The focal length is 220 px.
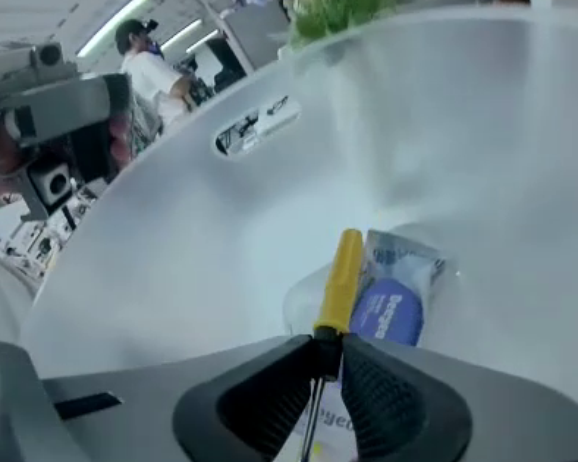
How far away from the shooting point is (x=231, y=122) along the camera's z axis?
0.176m

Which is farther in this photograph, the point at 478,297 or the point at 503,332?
the point at 478,297

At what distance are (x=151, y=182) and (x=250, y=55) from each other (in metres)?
2.282

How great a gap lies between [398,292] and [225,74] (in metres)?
4.253

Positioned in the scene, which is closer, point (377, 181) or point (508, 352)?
point (508, 352)

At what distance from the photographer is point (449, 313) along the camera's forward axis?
18.3 cm

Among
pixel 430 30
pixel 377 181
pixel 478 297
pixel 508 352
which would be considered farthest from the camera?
pixel 377 181

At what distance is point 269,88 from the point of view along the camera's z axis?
0.165 m

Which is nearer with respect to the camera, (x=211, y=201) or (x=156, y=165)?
(x=156, y=165)

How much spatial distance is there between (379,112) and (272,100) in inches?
3.86

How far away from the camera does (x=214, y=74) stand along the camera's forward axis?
128.37 inches

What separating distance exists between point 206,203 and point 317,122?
133mm

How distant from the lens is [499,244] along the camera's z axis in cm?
16.1

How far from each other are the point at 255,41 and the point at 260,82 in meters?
2.260

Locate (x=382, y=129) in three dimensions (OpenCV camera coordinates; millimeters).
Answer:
(89, -101, 193)

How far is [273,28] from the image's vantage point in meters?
1.621

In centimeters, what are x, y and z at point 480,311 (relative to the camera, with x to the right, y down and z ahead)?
(18.8, 8.4, 16.5)

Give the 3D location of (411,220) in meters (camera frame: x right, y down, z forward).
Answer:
(0.158, -0.013, 0.258)

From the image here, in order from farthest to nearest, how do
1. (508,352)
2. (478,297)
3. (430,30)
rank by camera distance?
(478,297)
(508,352)
(430,30)

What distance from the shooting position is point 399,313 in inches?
7.09

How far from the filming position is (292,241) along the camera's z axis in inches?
10.79

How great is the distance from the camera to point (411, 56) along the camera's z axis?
11.4 cm

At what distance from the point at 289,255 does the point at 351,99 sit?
193mm
